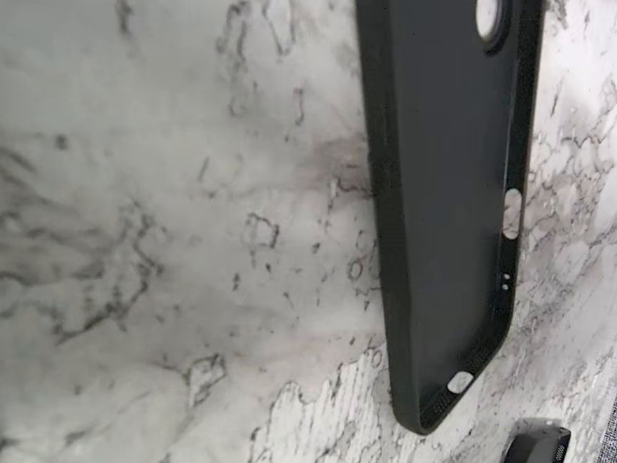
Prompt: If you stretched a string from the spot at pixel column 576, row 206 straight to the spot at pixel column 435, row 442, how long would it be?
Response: about 159 millimeters

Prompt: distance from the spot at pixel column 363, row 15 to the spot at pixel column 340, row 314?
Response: about 65 millimeters

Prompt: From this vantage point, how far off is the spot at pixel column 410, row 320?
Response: about 130 millimeters

